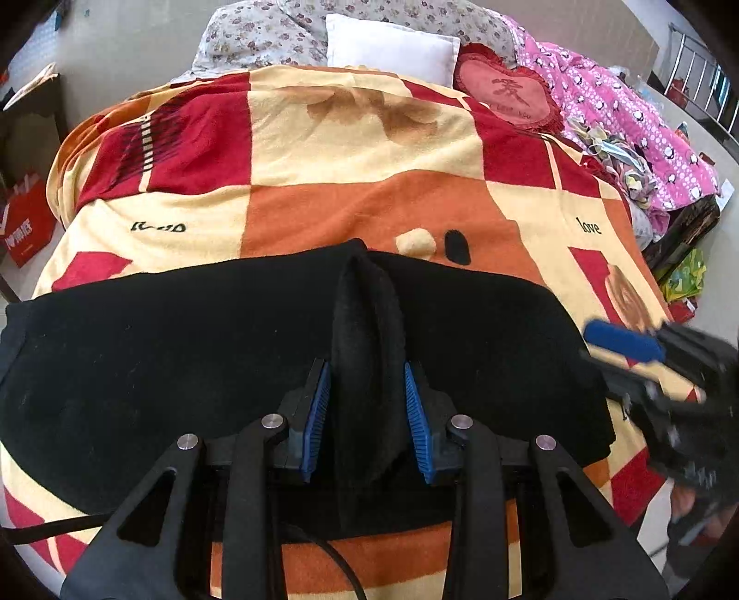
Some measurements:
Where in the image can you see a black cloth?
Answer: column 367, row 323
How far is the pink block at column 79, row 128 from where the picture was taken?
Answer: I'd need a view that shows the pink block, and this one doesn't.
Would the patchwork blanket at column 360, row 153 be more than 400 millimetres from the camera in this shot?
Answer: no
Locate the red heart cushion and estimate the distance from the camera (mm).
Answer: column 511, row 90, 626 millimetres
